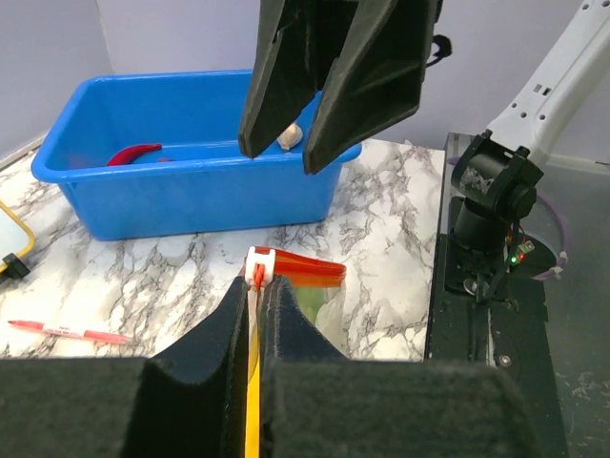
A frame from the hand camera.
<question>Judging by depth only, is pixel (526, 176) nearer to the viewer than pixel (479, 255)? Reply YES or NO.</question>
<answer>YES.</answer>
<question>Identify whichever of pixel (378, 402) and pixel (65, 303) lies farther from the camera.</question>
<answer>pixel (65, 303)</answer>
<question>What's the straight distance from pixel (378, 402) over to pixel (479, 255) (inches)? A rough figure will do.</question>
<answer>22</answer>
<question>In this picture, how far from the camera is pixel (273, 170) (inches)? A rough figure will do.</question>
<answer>19</answer>
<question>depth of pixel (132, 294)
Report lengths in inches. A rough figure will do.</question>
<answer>19</answer>
